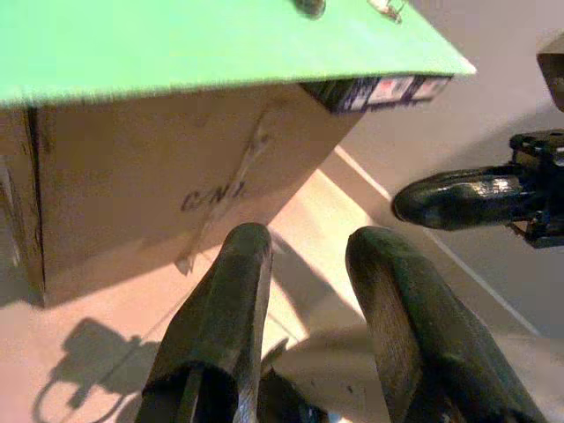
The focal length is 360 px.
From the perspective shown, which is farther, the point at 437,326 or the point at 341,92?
the point at 341,92

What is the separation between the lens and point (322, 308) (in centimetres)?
89.0

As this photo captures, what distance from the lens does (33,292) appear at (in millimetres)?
596

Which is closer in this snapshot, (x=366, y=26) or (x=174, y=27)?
(x=174, y=27)

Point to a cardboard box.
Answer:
(132, 175)

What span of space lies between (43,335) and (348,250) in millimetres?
657

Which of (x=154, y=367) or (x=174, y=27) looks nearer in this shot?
(x=154, y=367)

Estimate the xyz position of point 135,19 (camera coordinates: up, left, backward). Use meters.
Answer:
(0.099, 0.077, -0.181)

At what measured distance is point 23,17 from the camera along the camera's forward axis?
145 millimetres

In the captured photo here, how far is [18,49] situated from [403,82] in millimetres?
355

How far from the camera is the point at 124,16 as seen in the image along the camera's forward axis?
0.585 feet

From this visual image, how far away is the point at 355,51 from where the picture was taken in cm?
31.3

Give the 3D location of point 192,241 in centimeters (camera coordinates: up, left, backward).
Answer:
(-5.4, 17.2, -66.0)

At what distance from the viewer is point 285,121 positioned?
0.420 metres

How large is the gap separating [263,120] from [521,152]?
0.259m

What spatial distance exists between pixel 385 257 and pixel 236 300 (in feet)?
0.116

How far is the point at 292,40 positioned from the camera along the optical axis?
0.263 meters

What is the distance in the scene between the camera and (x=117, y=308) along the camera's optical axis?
652 mm
